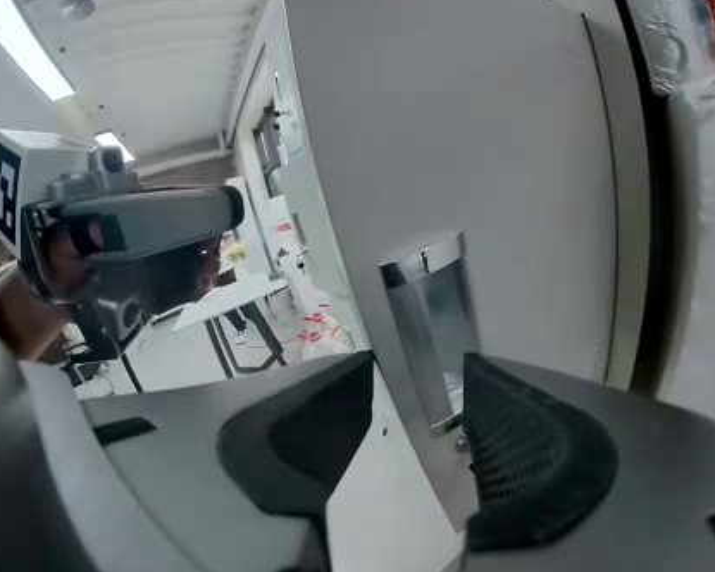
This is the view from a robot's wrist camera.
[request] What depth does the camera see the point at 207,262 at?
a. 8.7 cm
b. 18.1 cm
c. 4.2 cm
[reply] b
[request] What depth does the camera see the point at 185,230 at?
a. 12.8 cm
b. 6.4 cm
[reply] a
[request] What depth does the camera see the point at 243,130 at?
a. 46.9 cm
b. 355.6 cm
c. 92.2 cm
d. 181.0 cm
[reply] b
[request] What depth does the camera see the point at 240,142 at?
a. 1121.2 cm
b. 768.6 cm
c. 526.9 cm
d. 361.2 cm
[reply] d
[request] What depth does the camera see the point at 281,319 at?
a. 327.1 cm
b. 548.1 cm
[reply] a
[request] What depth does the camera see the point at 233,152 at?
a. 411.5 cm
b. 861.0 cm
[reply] a
